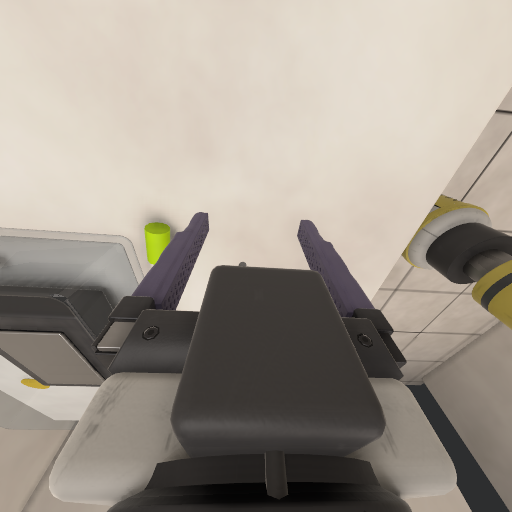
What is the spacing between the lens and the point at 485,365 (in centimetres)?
162.4

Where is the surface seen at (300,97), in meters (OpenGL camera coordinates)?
(0.037, 0.133, -0.155)

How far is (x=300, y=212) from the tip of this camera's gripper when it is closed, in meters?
0.075

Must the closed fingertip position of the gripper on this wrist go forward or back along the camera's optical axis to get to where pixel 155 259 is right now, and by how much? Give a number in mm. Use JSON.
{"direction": "forward", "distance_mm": 52}

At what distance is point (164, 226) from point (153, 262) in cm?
4.6

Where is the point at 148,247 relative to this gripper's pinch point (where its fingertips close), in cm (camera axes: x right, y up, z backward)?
(-12.1, -1.9, -4.3)

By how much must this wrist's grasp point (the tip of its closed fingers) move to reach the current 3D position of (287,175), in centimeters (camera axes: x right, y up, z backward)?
(3.4, 5.5, -2.4)

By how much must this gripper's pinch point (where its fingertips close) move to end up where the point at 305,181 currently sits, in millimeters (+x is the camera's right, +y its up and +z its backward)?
(54, 50, -28)

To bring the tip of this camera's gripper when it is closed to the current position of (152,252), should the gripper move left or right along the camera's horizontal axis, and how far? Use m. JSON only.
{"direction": "left", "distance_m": 0.118}

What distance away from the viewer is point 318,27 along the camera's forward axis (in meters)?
0.133

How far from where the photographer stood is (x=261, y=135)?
170 millimetres

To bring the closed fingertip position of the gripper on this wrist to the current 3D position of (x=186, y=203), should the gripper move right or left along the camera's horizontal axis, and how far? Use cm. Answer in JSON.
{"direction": "left", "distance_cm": 7.6}

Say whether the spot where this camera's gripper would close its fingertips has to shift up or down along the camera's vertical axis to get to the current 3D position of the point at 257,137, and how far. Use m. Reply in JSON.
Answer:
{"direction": "up", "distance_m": 0.082}

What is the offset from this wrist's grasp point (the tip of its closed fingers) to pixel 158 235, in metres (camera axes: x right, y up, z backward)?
(-0.104, -0.006, -0.034)

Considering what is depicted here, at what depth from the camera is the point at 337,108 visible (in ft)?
0.523

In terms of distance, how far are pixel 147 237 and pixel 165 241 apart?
0.018m

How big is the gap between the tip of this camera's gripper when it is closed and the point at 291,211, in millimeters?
67

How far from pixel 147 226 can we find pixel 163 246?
0.089ft

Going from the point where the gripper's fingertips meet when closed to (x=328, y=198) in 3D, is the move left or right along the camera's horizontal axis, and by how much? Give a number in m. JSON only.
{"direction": "right", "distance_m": 0.082}

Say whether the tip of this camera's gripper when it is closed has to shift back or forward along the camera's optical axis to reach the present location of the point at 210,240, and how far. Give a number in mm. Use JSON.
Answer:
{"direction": "forward", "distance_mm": 68}
